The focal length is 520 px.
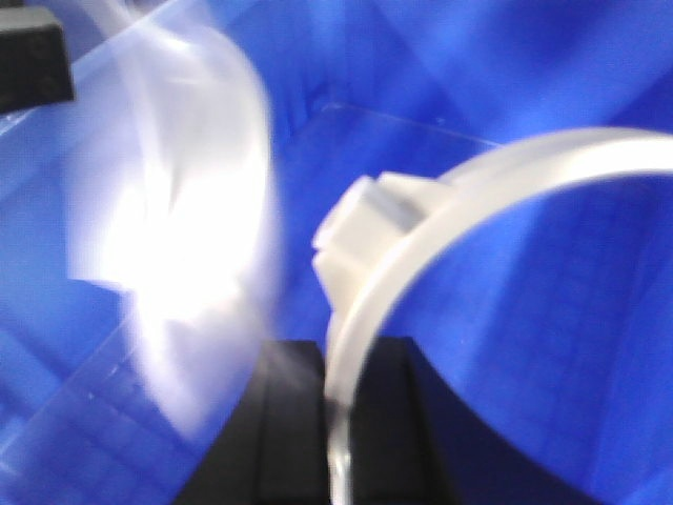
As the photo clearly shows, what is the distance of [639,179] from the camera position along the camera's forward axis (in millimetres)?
389

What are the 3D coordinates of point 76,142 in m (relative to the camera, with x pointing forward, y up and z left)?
(0.285, 0.051, 0.139)

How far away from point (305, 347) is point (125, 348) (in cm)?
26.6

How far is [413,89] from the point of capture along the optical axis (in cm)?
44.6

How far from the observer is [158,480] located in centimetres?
28.6

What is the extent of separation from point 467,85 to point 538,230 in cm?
13.2

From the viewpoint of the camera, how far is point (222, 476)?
0.245 feet

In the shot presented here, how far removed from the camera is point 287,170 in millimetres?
437

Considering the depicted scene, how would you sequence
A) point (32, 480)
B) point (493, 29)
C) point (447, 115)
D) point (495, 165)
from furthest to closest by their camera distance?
point (447, 115), point (493, 29), point (32, 480), point (495, 165)

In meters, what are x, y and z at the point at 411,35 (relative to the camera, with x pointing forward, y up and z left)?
(0.415, 0.160, -0.063)

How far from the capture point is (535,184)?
0.09 m

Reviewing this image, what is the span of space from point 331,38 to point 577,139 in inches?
15.19

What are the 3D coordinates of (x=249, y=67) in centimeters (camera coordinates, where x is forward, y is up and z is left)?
(39.4, 12.7, 6.2)

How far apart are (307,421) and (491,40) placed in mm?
366

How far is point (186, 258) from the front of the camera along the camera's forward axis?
20.1 centimetres

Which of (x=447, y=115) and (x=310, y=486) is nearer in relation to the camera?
(x=310, y=486)

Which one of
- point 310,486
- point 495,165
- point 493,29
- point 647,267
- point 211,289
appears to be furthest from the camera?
point 493,29

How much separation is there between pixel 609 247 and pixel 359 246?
0.31 meters

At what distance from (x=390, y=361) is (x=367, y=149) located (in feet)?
1.16

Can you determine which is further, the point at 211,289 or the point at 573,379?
the point at 573,379

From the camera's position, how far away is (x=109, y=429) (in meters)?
0.31

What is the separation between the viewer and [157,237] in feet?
0.72

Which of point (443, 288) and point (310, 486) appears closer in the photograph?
point (310, 486)
